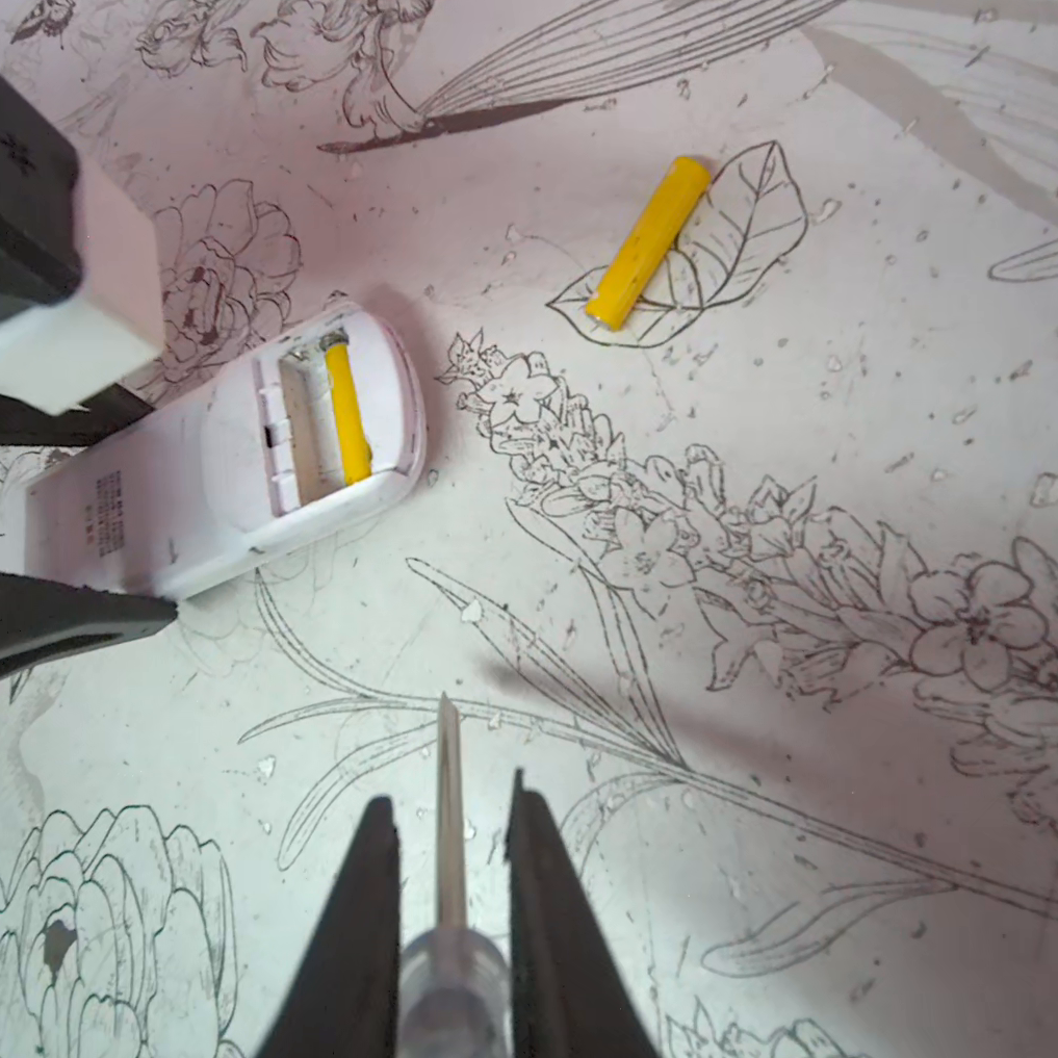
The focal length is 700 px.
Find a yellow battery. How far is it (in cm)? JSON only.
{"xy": [673, 199], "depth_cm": 17.4}
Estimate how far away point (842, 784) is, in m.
0.134
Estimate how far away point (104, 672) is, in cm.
24.0
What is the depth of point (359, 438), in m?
0.185
